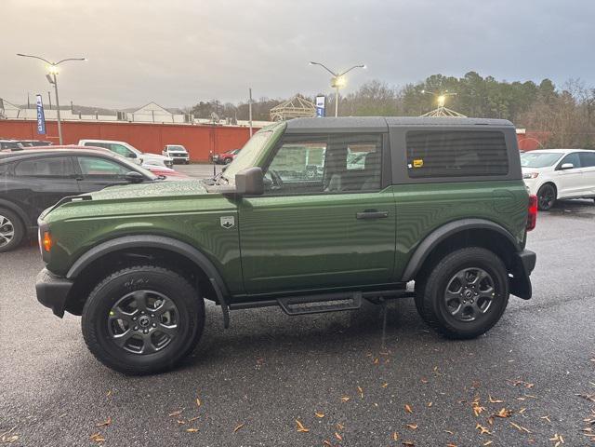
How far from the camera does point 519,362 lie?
3.29m

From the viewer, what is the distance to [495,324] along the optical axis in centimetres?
380

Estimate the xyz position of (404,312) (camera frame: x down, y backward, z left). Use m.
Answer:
(0.96, -4.32, -1.17)

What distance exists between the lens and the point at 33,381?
300cm

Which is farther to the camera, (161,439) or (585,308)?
(585,308)

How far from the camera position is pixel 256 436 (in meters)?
2.44

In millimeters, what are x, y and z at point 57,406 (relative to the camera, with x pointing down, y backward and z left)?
(1243, -2709, 1635)

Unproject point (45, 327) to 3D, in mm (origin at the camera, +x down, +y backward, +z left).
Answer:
(1018, -3908, 2478)

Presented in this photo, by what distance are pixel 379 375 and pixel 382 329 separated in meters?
0.85

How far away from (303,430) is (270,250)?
131 centimetres

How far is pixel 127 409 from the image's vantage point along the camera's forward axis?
269cm

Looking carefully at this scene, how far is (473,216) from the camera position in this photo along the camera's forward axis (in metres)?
3.50

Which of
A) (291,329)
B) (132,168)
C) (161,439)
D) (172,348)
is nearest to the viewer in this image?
(161,439)

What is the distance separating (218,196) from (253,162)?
0.44 meters

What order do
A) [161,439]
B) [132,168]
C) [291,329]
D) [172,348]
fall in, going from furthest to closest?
[132,168]
[291,329]
[172,348]
[161,439]

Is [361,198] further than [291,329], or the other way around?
[291,329]

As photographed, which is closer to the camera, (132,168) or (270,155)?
(270,155)

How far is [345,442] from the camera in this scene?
239cm

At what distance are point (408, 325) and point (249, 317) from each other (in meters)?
1.63

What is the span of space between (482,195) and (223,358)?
264cm

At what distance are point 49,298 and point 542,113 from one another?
35544 millimetres

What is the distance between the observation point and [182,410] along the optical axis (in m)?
2.69

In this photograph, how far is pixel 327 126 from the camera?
10.9ft
